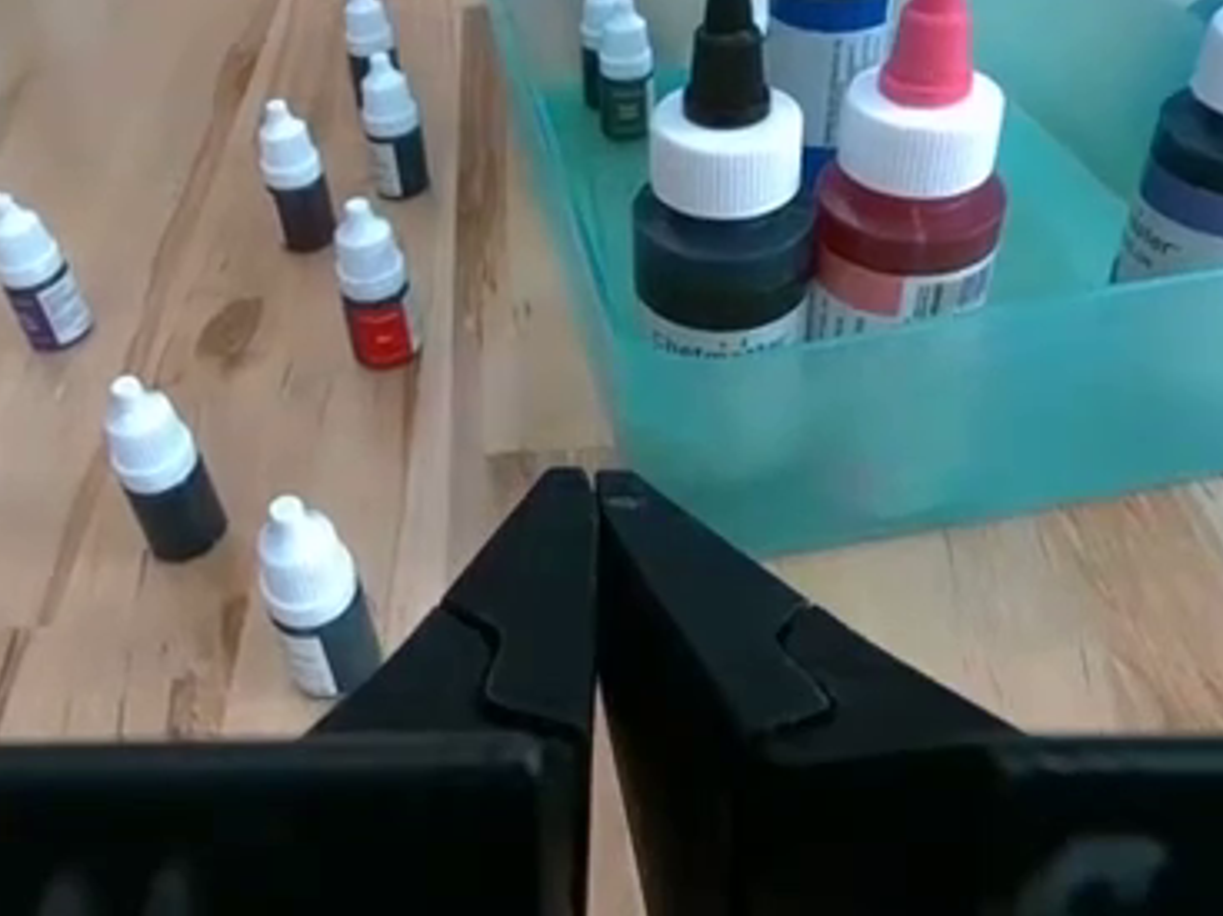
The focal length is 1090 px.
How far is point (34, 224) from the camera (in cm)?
30.4
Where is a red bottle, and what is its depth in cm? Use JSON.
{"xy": [914, 191], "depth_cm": 19.7}
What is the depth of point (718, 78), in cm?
19.1
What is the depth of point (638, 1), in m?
0.393
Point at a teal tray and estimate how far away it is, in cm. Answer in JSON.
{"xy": [1098, 391], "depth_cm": 20.9}
